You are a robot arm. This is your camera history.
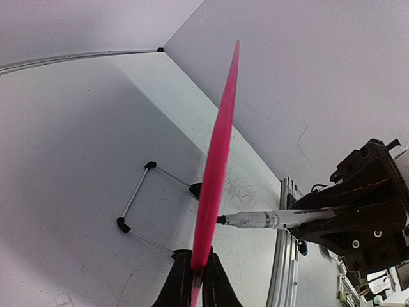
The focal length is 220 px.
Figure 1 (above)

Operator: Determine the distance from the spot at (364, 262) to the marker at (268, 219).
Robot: 11.7 cm
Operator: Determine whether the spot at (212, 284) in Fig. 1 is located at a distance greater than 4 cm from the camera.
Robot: yes
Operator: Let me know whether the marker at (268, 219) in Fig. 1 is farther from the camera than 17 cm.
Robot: no
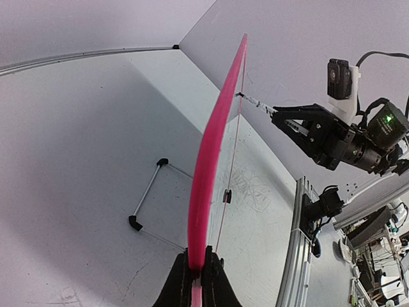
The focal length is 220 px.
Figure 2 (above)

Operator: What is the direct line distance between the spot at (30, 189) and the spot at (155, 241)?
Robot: 20.1 cm
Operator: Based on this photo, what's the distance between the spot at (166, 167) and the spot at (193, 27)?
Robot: 63.4 cm
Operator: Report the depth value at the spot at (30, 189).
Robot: 22.8 cm
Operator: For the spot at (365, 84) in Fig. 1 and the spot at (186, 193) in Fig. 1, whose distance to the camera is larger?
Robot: the spot at (365, 84) in Fig. 1
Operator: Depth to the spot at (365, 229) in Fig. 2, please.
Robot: 112.0 cm
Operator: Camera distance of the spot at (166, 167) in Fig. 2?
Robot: 41.7 cm
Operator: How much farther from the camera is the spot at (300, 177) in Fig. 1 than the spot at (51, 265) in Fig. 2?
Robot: 63.5 cm
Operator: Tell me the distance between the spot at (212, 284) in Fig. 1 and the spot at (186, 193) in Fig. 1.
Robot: 37.5 cm
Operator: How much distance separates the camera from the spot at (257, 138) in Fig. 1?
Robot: 83.4 cm
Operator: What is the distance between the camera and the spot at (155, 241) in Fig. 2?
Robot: 31.3 cm
